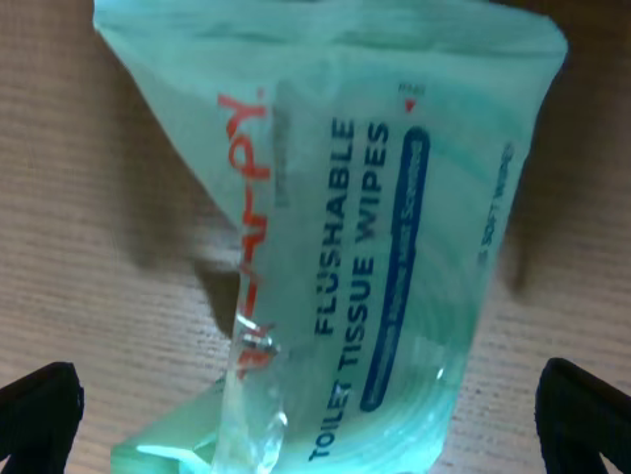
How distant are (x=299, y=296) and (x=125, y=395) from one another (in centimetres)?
10.2

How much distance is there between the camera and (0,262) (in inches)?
4.74

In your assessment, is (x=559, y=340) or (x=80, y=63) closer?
(x=80, y=63)

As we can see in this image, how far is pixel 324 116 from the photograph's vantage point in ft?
0.200

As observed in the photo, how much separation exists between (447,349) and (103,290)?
97mm

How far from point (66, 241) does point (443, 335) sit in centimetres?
10.3

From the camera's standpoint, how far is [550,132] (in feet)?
0.332

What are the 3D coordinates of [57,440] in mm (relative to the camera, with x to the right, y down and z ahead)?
(-54, 42, 84)

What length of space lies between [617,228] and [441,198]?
2.56 inches

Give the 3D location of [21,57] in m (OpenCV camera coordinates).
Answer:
(-0.073, -0.044, 0.099)

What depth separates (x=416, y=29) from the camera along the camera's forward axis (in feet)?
0.243

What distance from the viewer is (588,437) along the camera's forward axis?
0.263ft

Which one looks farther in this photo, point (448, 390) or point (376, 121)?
point (448, 390)

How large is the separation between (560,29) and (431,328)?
0.227 feet

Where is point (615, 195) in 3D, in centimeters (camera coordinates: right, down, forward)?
(7.1, -1.0, 10.6)

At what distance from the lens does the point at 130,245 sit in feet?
0.382

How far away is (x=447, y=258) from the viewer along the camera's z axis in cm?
7.5

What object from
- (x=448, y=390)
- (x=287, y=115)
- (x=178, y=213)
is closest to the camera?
(x=287, y=115)

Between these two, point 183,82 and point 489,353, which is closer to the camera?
point 183,82

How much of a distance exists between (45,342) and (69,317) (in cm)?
1.4

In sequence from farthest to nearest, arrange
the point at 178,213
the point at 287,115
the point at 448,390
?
the point at 178,213 > the point at 448,390 > the point at 287,115

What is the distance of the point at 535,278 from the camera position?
0.114 m

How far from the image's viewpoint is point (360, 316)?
70 mm
